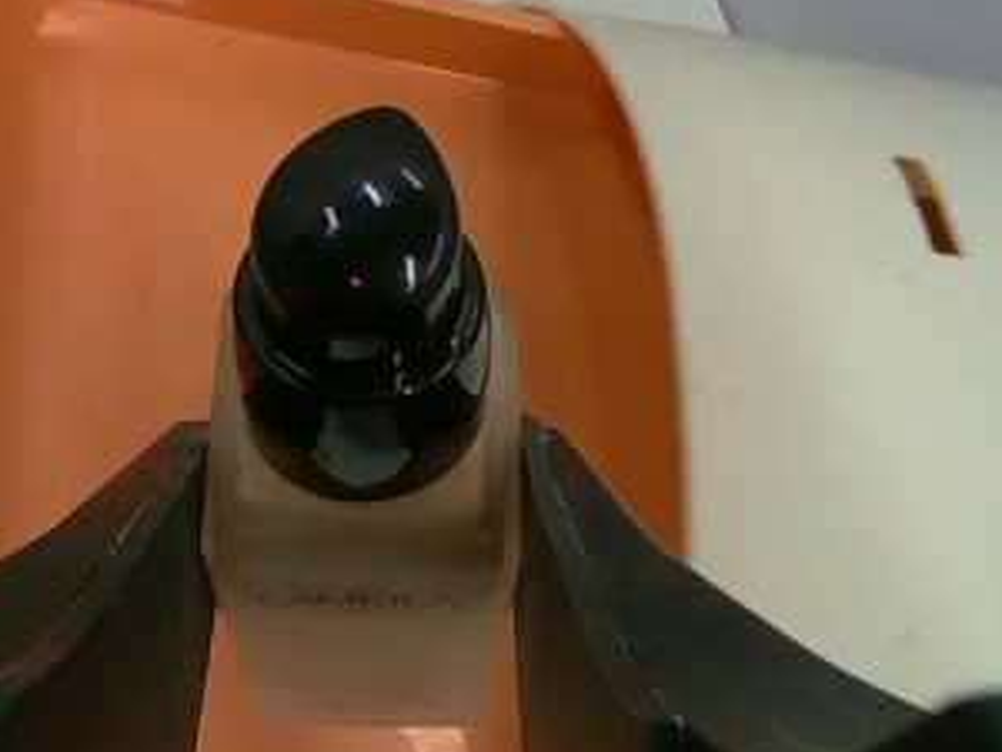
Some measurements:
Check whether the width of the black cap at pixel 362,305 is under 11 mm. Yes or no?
No.
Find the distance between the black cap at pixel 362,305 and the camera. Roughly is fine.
The camera is 105 mm from the black cap at pixel 362,305.
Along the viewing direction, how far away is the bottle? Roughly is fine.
125 mm.
